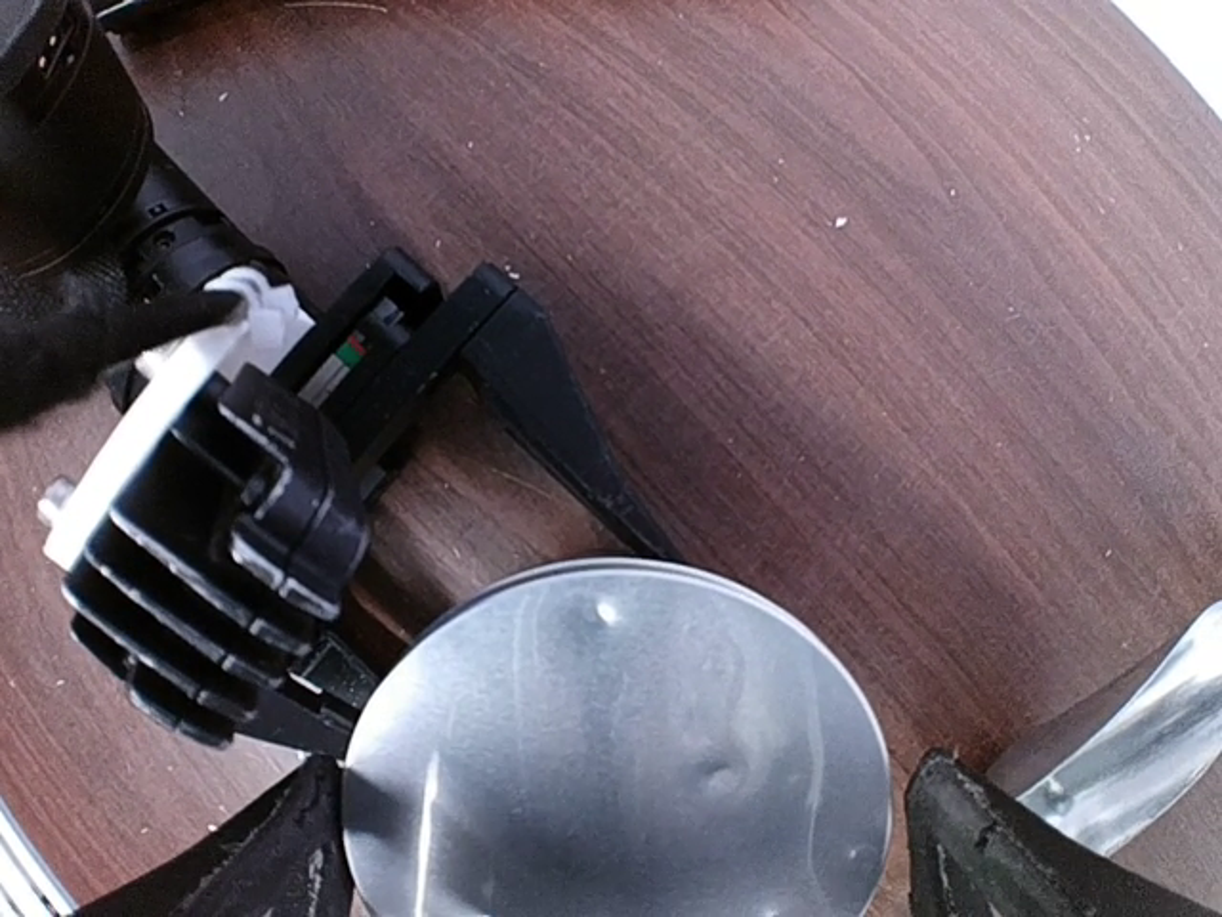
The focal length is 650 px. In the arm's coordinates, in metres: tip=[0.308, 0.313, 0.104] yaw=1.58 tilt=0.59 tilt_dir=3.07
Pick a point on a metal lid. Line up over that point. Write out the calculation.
Metal lid: pixel (617, 736)
Where the gripper would land: (631, 801)
Error right in the image ≈ -0.002 m
Error up in the image ≈ 0.013 m
Image right, in the arm's axes = (cos(yaw), sin(yaw)) = (cos(1.58), sin(1.58)) = (-0.009, 1.000)
Image up, in the arm's axes = (-sin(yaw), cos(yaw)) = (-1.000, -0.009)
Move = error right × image right + error up × image up = -0.002 × (-0.009, 1.000) + 0.013 × (-1.000, -0.009) = (-0.013, -0.002) m
Goal = tip + move = (0.308, 0.313) + (-0.013, -0.002) = (0.295, 0.311) m
Length of the move = √((-0.013)² + (-0.002)²) = 0.013 m
Lined up already (within 0.02 m)? 0.013 < 0.02, so yes
